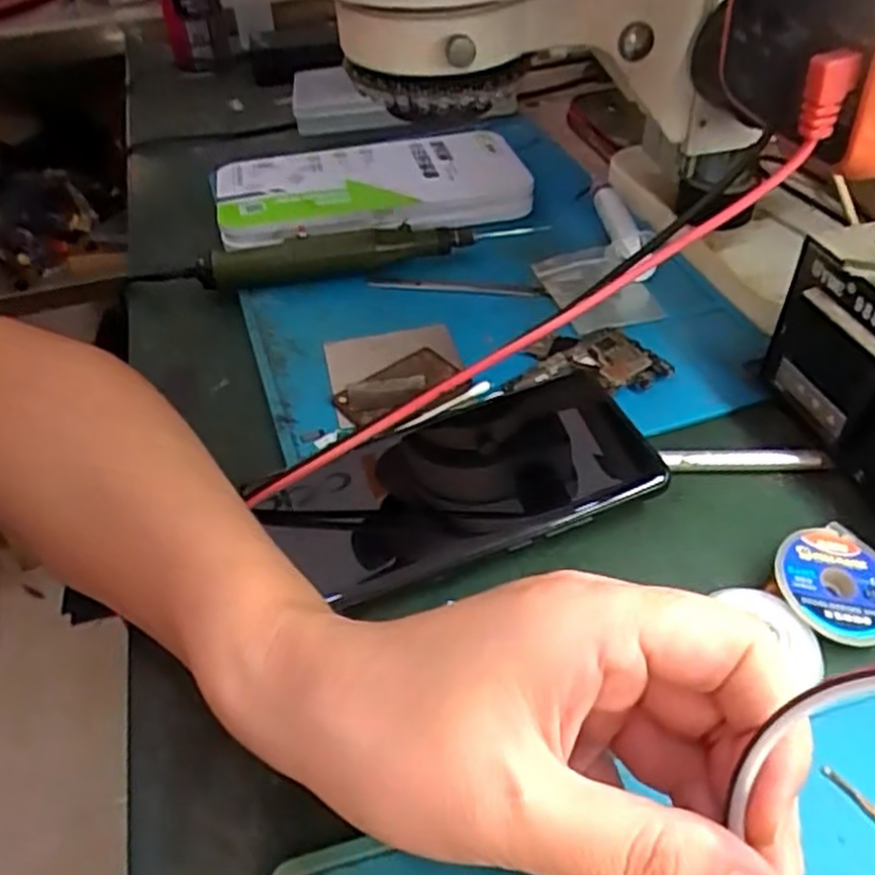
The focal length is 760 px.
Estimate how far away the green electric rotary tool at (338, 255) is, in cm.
44.6
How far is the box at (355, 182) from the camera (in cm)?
50.3
